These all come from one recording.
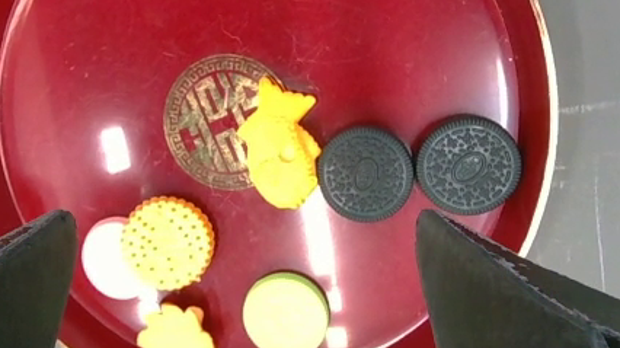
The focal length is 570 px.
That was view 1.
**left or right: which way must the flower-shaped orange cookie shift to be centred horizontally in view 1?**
Right

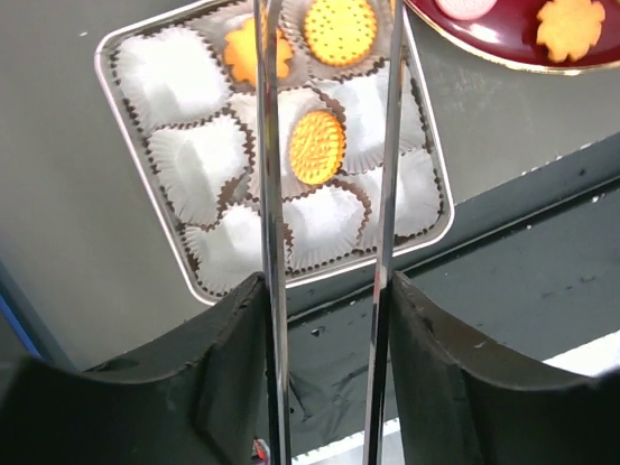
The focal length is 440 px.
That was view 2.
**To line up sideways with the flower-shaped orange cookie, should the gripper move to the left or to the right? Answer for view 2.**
Right

